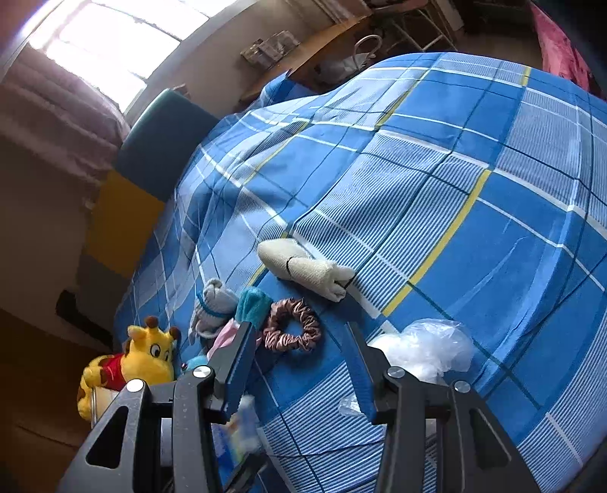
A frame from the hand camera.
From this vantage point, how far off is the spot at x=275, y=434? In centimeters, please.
18.9 cm, roughly.
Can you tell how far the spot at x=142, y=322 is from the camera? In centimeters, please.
Roughly 53.5 cm.
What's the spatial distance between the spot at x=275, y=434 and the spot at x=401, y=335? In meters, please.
roughly 0.167 m
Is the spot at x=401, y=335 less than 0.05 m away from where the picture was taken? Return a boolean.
False
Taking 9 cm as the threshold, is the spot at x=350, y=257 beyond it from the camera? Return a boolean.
True
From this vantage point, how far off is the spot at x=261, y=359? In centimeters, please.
It's about 24.2 cm away.
